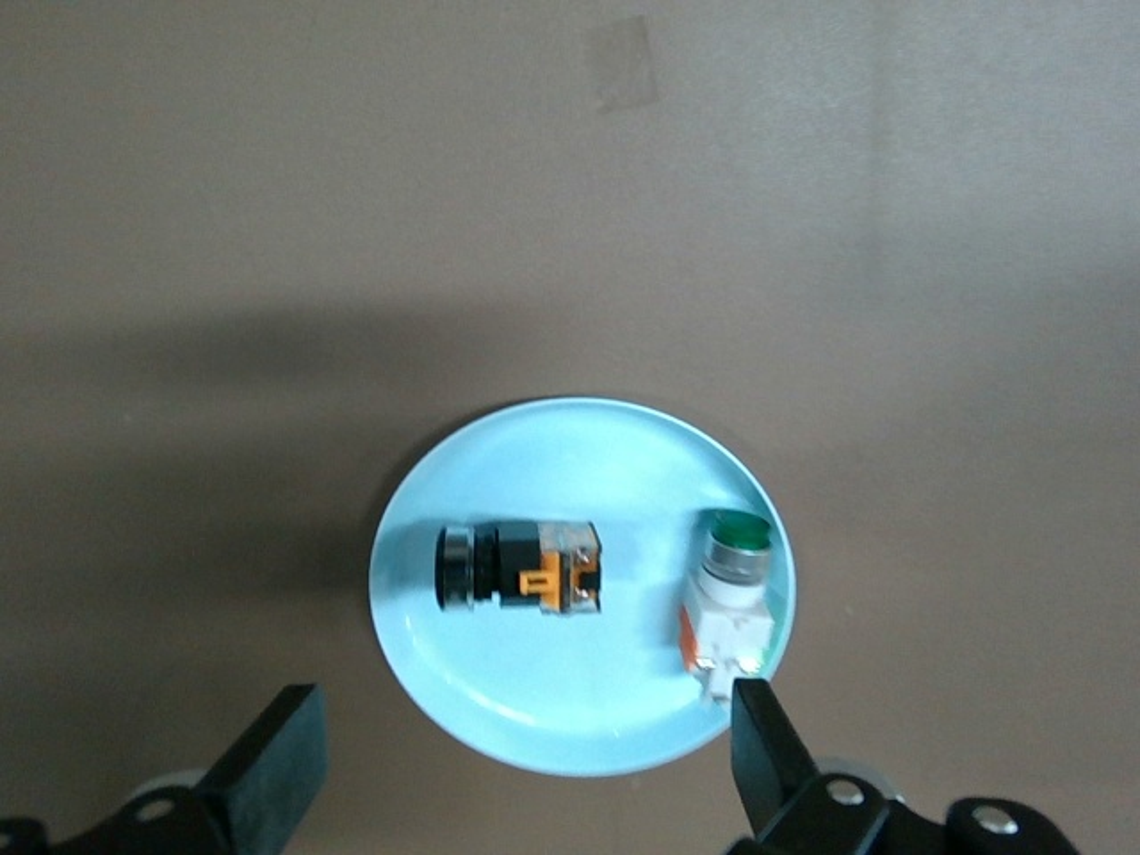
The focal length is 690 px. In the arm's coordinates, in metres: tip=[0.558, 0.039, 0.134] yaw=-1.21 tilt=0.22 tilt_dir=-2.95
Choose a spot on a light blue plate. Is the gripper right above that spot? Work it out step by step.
Light blue plate: at (537, 467)
Going straight down, the gripper lands at: (563, 480)
Gap right in the picture ≈ -0.011 m
Gap up in the picture ≈ 0.006 m
Picture right, in the arm's axes = (cos(yaw), sin(yaw)) = (cos(-1.21), sin(-1.21)) = (0.353, -0.936)
Picture up, in the arm's axes = (-sin(yaw), cos(yaw)) = (0.936, 0.353)
Move = gap right × picture right + gap up × picture up = -0.011 × (0.353, -0.936) + 0.006 × (0.936, 0.353) = (0.002, 0.012) m
Goal = tip + move = (0.558, 0.039) + (0.002, 0.012) = (0.560, 0.051) m
Distance to move = √(0.002² + 0.012²) = 0.012 m
Lined up (within 0.02 m)? 0.012 < 0.02, so yes
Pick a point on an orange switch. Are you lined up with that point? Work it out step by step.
Orange switch: at (521, 567)
Going straight down, the gripper lands at: (563, 480)
Gap right in the picture ≈ -0.016 m
Gap up in the picture ≈ -0.024 m
Picture right, in the arm's axes = (cos(yaw), sin(yaw)) = (cos(-1.21), sin(-1.21)) = (0.353, -0.936)
Picture up, in the arm's axes = (-sin(yaw), cos(yaw)) = (0.936, 0.353)
Move = gap right × picture right + gap up × picture up = -0.016 × (0.353, -0.936) + (-0.024) × (0.936, 0.353) = (-0.028, 0.007) m
Goal = tip + move = (0.558, 0.039) + (-0.028, 0.007) = (0.530, 0.046) m
Distance to move = √((-0.028)² + 0.007²) = 0.029 m
Lined up (within 0.02 m)? 0.029 ≥ 0.02, so no
